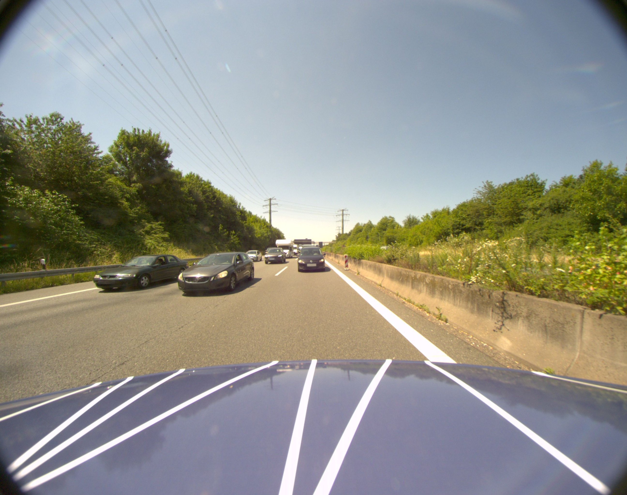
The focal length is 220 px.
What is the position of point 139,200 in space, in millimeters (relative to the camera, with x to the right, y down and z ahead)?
(-22922, -6526, 28764)

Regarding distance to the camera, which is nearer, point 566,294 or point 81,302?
point 566,294

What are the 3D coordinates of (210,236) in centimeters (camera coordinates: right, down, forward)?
(-1894, -240, 3995)

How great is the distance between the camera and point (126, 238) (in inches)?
843

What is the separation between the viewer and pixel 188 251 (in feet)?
92.2

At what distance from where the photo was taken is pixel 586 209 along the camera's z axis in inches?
772

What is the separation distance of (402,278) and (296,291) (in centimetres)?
391

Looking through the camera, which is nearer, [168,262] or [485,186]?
[168,262]

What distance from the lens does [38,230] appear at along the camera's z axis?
15626 millimetres

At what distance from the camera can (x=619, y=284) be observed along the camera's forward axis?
243 centimetres

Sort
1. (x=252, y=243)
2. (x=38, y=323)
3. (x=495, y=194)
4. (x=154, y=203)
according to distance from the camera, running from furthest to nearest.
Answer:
(x=252, y=243)
(x=495, y=194)
(x=154, y=203)
(x=38, y=323)

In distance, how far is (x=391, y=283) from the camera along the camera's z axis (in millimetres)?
7404

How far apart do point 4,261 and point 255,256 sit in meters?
18.3

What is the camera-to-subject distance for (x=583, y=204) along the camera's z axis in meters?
19.6

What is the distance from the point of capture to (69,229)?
1499cm

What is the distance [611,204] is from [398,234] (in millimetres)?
45882

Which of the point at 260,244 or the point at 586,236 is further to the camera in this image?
the point at 260,244

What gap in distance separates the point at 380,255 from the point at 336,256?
41.8 ft

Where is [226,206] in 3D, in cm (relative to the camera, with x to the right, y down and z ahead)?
(-2062, -1020, 5127)

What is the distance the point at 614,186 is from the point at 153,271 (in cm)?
3792

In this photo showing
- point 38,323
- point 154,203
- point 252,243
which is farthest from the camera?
point 252,243

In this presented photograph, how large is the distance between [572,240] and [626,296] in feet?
94.4

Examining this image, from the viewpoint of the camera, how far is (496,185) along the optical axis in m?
35.1
